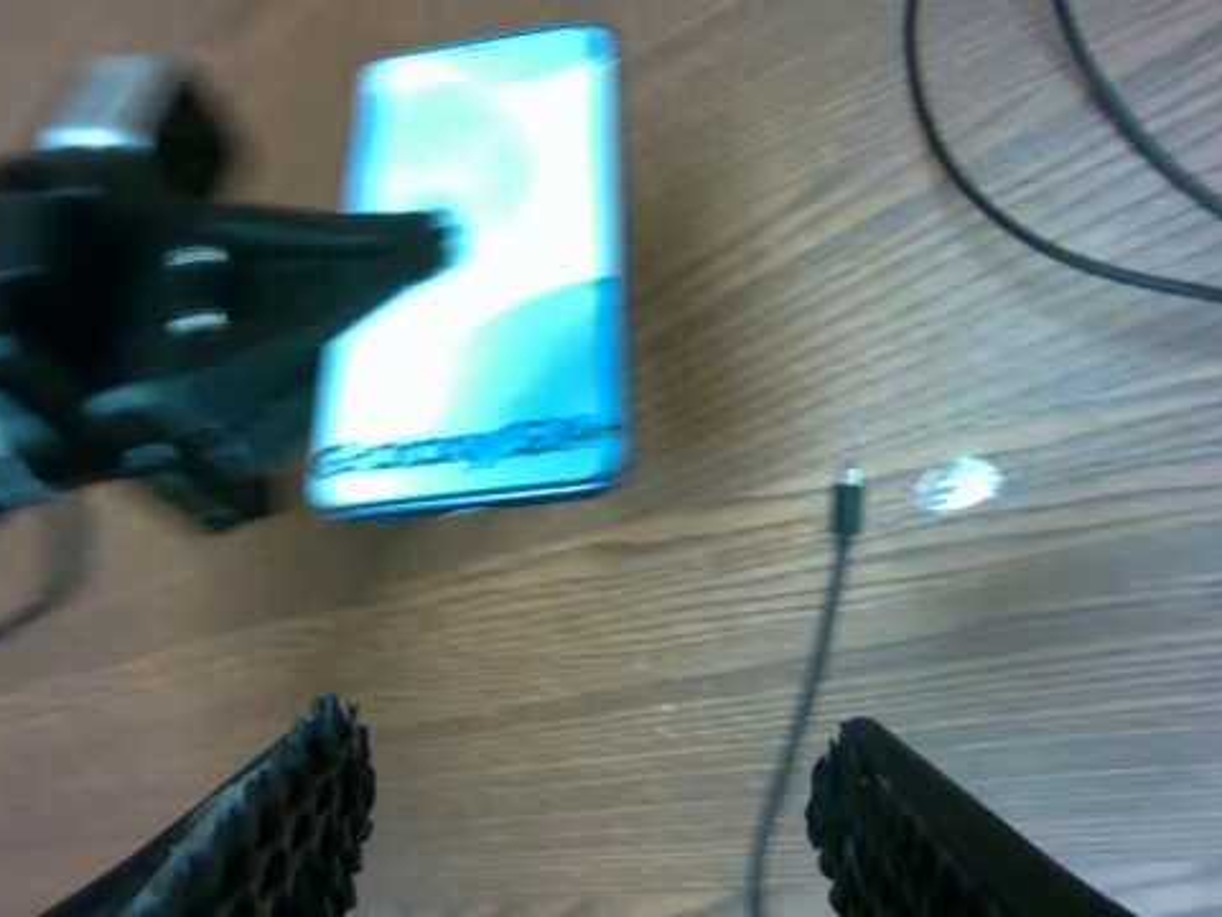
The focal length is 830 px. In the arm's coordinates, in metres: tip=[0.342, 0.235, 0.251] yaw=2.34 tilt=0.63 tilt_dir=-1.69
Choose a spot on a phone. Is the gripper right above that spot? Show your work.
Phone: pixel (472, 390)
Spot straight below the gripper: (889, 569)
Error right in the image ≈ -0.082 m
Error up in the image ≈ 0.057 m
Image right, in the arm's axes = (cos(yaw), sin(yaw)) = (cos(2.34), sin(2.34)) = (-0.696, 0.718)
Image up, in the arm's axes = (-sin(yaw), cos(yaw)) = (-0.718, -0.696)
Move = error right · image right + error up · image up = -0.082 · (-0.696, 0.718) + 0.057 · (-0.718, -0.696) = (0.016, -0.099) m
Target = tip + move = (0.342, 0.235) + (0.016, -0.099) = (0.358, 0.136) m
Distance to move = √(0.016² + (-0.099)²) = 0.100 m
Lined up (within 0.02 m)? 0.100 ≥ 0.02, so no
